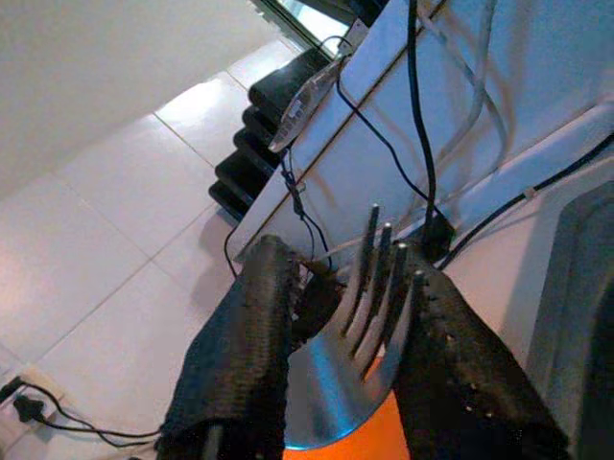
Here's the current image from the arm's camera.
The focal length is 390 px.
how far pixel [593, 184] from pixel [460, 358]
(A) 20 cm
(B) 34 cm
(B)
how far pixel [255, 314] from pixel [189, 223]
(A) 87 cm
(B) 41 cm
(A)
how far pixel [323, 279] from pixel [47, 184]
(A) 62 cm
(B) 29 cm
(A)
